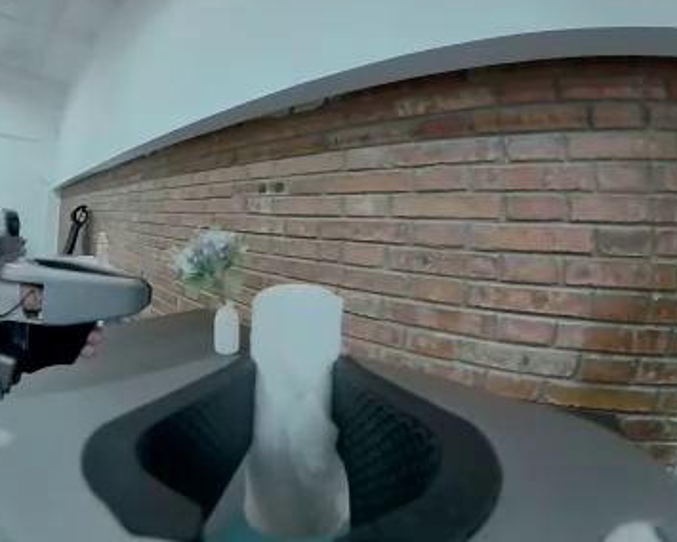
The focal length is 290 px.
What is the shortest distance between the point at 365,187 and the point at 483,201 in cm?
26.5

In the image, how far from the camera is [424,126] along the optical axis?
575 mm

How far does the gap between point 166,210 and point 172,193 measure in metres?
0.091

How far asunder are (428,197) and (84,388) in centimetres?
78.6

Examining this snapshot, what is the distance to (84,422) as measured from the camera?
1.098ft

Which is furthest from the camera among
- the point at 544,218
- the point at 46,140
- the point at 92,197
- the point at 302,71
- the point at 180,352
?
the point at 46,140

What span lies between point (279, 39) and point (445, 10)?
42.6 centimetres

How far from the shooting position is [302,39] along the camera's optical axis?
54.7 cm

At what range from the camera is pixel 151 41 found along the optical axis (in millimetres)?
979

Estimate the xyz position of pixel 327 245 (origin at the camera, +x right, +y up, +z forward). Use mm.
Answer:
(-28, 65, 734)

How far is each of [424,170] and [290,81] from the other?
0.378 meters

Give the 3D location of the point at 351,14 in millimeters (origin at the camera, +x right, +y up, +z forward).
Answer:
(49, 549, 476)

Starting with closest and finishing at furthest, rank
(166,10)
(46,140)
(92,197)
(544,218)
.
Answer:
(544,218) < (166,10) < (92,197) < (46,140)

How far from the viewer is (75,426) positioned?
31.9cm

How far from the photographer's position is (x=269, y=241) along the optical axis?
83.3 cm

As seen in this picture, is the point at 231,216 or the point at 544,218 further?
the point at 231,216

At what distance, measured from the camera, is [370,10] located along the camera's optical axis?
454 mm

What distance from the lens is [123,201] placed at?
1.471 meters

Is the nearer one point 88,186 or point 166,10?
point 166,10

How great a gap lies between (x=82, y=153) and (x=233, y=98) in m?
2.073

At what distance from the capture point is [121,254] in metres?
1.501

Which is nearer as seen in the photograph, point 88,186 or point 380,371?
point 380,371

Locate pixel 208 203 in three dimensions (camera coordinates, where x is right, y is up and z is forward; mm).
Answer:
(-484, 245, 979)
